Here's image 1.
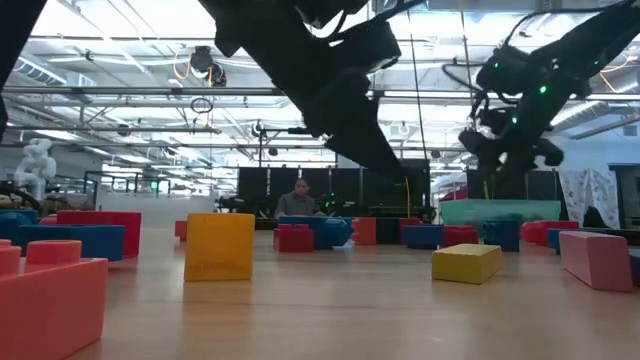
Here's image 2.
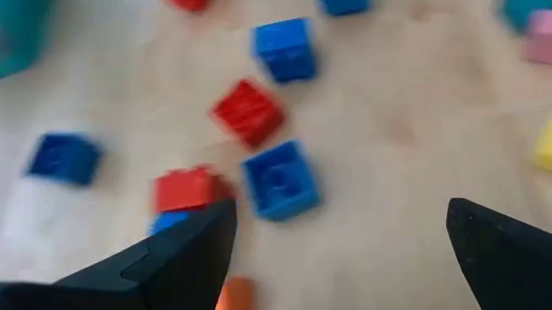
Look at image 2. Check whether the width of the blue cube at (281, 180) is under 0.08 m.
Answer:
yes
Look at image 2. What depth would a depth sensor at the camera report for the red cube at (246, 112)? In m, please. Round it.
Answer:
0.20 m
